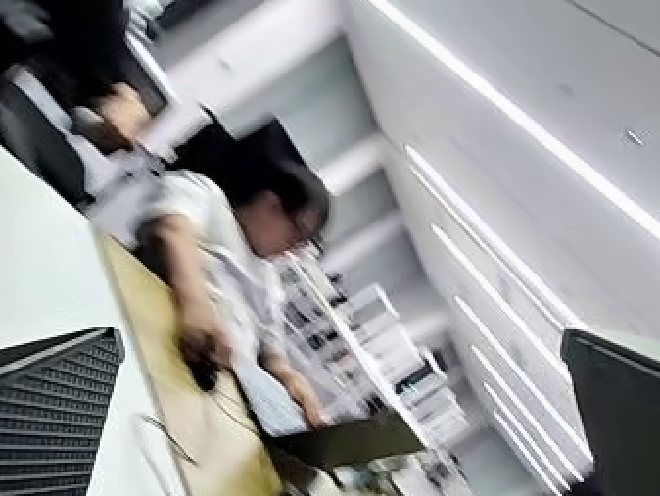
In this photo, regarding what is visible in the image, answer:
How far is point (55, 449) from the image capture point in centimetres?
8.0

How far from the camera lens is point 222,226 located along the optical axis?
1.361 meters

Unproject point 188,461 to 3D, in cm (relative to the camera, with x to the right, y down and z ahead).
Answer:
(-15.9, 24.1, 65.6)

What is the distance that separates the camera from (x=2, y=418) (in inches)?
2.70

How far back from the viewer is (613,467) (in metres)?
0.081

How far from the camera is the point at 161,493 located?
0.552m

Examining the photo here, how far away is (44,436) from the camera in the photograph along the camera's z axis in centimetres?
7.7

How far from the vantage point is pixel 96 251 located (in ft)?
2.718

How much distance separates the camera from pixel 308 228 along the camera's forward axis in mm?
1438

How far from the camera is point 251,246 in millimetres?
1446
